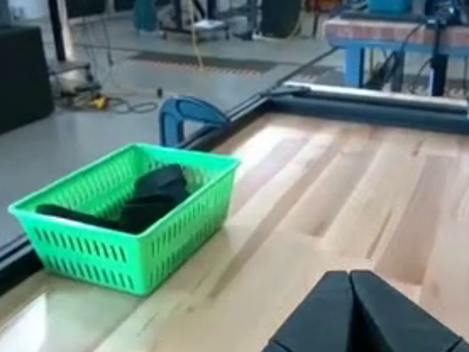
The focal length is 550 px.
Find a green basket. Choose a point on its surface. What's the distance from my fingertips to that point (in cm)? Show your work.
Where the fingertips would meet: at (354, 298), depth ≈ 11.0 cm
Green basket: at (117, 259), depth ≈ 36.4 cm
Forward = object depth − fingertip depth = 36.4 − 11.0 = 25.4 cm
Right of the fingertips ≈ -13.3 cm
Down from the fingertips ≈ 1.9 cm
Straight-line distance = √(forward² + right² + down²) = √(25.4² + (-13.3)² + 1.9²) = 28.7 cm
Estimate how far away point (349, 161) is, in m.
0.62
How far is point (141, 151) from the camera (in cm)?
49.2
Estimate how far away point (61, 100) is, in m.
4.03
